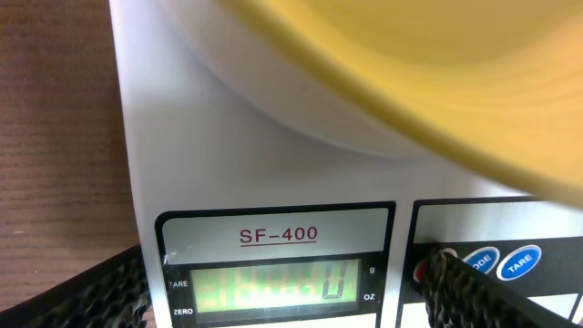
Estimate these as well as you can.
Which lies at the greater depth: the surface at (266, 126) or the surface at (116, 229)?
The surface at (116, 229).

Next, the distance between the scale at (182, 137) and the bowl at (411, 74). Measure in centimetres.
6.4 cm.

Checking: how far is the bowl at (411, 74) from my camera right now (centimetres)?
8.3 cm.

Give an estimate of the distance between the surface at (91, 136) and the surface at (266, 126). Measure in centimetres.
6.1 cm.

Find the real distance, not the image one, between the surface at (131, 52) and the surface at (241, 57). Measure in centimetres.
2.6 cm.

